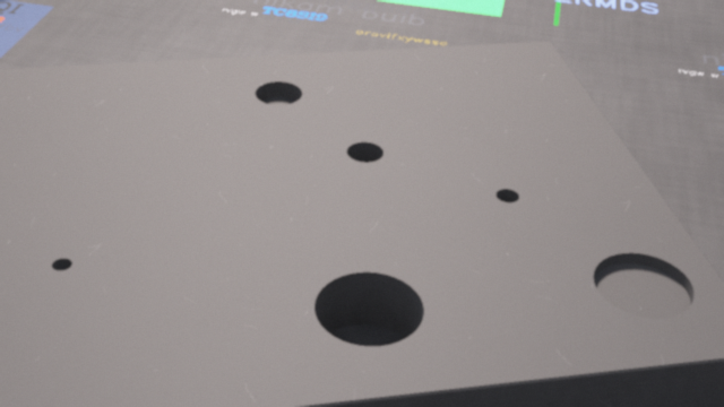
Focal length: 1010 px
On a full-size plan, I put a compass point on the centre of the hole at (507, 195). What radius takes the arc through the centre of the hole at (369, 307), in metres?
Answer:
0.066
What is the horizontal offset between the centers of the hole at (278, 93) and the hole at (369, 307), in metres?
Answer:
0.111
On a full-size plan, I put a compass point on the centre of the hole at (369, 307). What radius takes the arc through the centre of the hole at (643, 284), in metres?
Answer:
0.075
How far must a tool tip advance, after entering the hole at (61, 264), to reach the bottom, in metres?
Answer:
0.003
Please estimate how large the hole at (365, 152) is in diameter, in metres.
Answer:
0.012
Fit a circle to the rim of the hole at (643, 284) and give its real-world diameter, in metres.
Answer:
0.027
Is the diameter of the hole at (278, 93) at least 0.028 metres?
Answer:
no
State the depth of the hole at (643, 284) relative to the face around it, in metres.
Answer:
0.004
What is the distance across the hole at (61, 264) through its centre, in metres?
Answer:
0.005
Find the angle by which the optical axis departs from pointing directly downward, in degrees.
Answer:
54
